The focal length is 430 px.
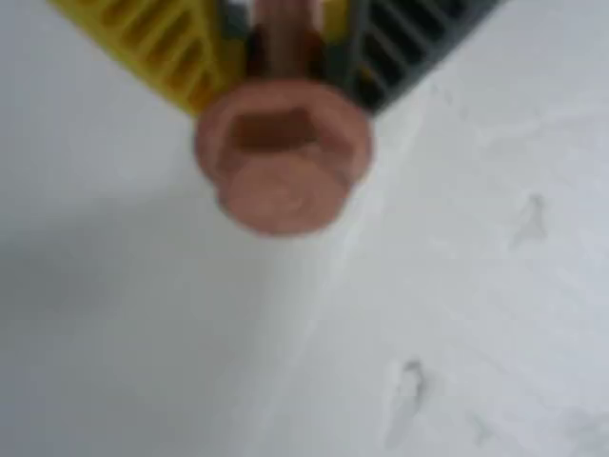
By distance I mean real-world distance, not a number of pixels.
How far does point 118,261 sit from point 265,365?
0.233 ft

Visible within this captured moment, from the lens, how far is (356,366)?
0.173 m

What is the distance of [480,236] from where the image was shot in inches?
6.23

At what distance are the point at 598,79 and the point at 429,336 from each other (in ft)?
0.352

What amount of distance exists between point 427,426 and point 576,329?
70 millimetres

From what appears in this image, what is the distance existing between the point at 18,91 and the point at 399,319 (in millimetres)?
159

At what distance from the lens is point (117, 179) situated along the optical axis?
0.517 ft

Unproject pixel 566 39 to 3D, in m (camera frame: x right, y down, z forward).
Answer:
(0.086, -0.062, 0.140)

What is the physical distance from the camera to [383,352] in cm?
17.1

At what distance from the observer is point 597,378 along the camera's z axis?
170mm

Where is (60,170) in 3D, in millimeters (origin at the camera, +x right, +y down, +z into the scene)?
(-88, -21, 157)

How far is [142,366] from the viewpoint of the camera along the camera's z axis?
0.177 meters

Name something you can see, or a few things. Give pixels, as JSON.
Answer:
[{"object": "copper bolt", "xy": [284, 163]}]

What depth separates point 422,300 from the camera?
16.5 centimetres

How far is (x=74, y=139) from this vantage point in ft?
0.500
